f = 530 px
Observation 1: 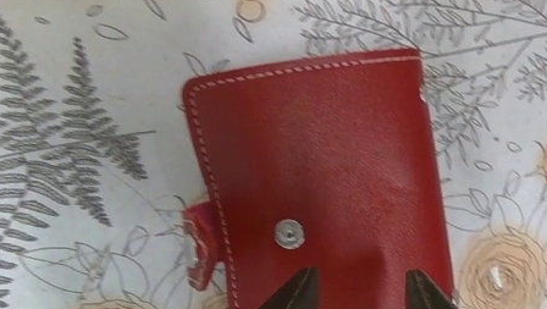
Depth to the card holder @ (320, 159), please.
0.17 metres.

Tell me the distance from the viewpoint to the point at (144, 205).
0.19 metres.

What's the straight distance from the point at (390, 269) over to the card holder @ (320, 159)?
0.04 metres.

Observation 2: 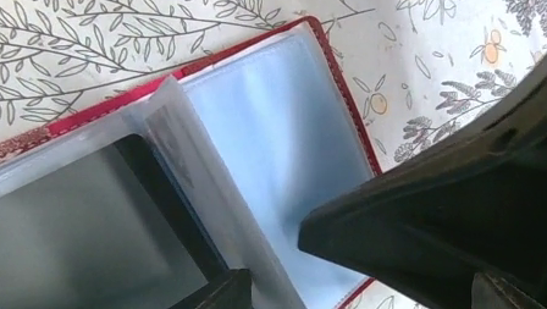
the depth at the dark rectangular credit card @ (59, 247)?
0.16 metres.

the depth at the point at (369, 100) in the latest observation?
0.23 metres.

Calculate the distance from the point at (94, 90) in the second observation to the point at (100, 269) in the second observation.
0.05 metres.

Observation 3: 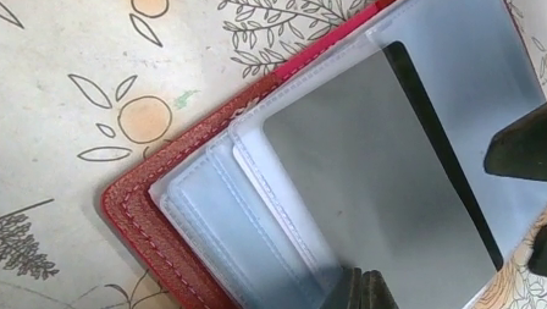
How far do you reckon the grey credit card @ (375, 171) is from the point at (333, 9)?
0.05 metres.

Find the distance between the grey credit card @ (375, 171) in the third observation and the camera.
0.15 metres.

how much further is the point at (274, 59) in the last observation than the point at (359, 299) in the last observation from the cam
0.04 metres.

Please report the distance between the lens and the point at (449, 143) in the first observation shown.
0.20 metres.

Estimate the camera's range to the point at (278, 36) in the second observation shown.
0.21 metres.

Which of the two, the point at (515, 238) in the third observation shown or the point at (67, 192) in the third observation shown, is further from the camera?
The point at (515, 238) in the third observation shown.

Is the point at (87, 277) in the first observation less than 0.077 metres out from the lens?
No.

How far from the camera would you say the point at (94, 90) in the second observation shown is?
0.17 metres.

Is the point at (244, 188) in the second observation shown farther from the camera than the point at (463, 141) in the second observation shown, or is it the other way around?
The point at (244, 188) in the second observation shown.

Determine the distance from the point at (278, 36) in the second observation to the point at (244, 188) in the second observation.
0.06 metres.

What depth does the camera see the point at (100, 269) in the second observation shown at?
0.16 metres.

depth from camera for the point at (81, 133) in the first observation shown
0.19 metres.

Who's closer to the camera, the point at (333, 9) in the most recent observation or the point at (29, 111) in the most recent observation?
The point at (29, 111) in the most recent observation.

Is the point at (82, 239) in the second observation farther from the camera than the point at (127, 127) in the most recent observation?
Yes.

